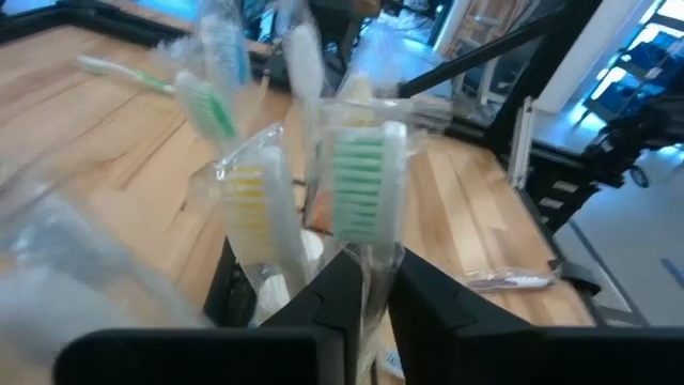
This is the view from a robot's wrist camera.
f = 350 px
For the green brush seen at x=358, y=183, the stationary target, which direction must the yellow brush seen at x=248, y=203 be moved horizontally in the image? Right.
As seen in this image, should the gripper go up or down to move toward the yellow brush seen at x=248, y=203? Up.
